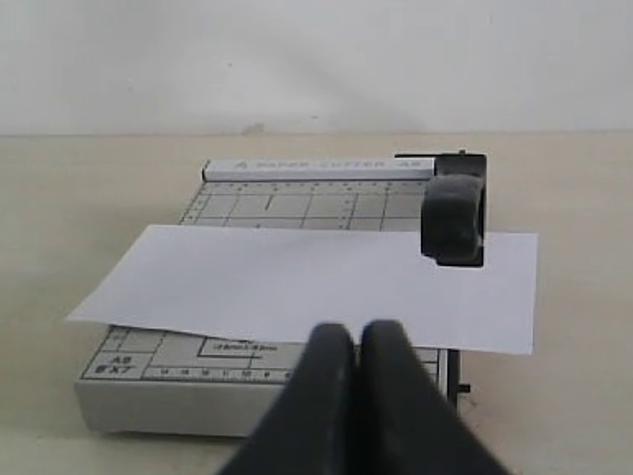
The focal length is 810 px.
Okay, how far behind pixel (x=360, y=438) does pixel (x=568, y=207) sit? Estimated 46.8 cm.
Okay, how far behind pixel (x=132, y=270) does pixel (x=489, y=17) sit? Estimated 15.1 cm.
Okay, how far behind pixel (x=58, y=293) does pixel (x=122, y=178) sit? Estimated 14.1 cm.
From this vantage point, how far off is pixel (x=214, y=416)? Somewhere near 40.3 cm.
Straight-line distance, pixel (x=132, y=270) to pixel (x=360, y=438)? Looks like 40.1 cm.
